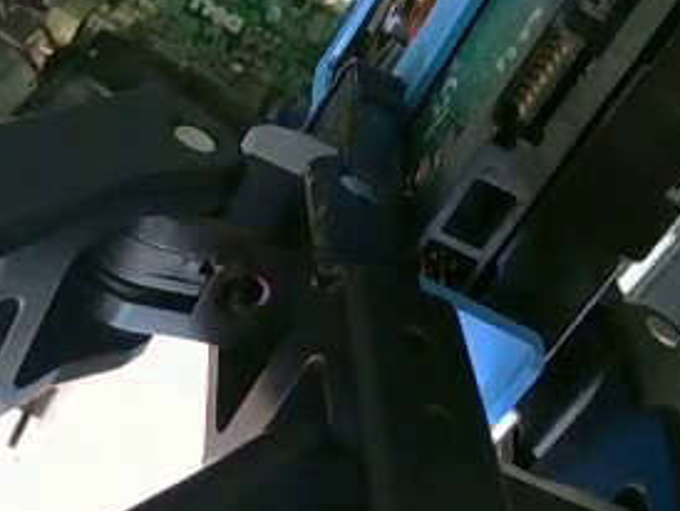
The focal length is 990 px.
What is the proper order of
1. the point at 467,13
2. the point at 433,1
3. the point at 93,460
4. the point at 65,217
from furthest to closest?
the point at 93,460
the point at 433,1
the point at 467,13
the point at 65,217

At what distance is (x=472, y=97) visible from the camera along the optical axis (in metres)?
0.130

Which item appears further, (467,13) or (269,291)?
(467,13)

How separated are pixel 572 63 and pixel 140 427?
51.7 cm

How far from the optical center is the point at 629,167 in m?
0.120

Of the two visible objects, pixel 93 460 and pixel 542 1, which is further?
pixel 93 460

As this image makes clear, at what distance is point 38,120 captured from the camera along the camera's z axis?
0.105 m

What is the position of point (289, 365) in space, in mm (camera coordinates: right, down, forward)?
(-5, 12, 105)

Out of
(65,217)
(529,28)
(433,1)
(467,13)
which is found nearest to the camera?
(65,217)

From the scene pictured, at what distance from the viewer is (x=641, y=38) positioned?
4.45 inches

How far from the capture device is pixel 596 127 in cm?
11.8

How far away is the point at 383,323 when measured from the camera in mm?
94

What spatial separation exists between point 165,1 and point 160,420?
0.261m

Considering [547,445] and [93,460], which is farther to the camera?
[93,460]

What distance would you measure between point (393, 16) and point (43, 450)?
19.65 inches

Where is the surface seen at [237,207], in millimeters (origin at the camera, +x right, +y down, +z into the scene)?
(-12, -6, 118)

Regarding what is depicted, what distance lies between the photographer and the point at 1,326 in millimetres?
98

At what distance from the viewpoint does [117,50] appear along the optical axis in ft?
1.284

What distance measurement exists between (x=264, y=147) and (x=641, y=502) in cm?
6.1

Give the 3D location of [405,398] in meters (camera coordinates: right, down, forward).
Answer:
(0.006, 0.012, 0.086)

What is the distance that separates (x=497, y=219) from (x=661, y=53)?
29 millimetres

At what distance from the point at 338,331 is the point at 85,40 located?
0.318 meters

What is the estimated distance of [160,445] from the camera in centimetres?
60.2
